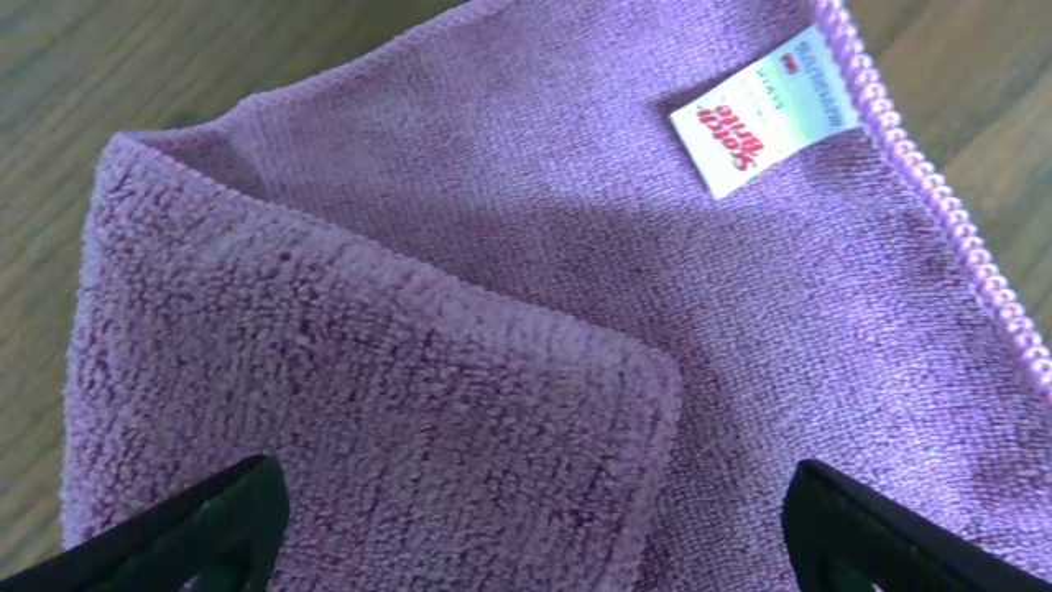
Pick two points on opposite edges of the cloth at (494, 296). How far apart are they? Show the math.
Physical span: about 19.1 cm
Edge pixels: (79, 296), (1013, 296)
Span in the image = 1013 - 79 = 934 px
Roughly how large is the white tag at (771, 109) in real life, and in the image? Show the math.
Physical span: about 3.6 cm
Edge pixels: (691, 153), (837, 74)
Span in the image = sqrt((837 - 691)^2 + (153 - 74)^2) = 166 px
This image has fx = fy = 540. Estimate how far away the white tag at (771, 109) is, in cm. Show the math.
Distance from the camera = focal length * physical span / span in the image = 540 * 3.6 / 166 = 11.7 cm
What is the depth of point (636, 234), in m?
0.120
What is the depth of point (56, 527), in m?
0.118
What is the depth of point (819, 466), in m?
0.088
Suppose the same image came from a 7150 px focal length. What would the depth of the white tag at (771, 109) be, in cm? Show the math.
Distance from the camera = focal length * physical span / span in the image = 7150 * 3.6 / 166 = 155.1 cm
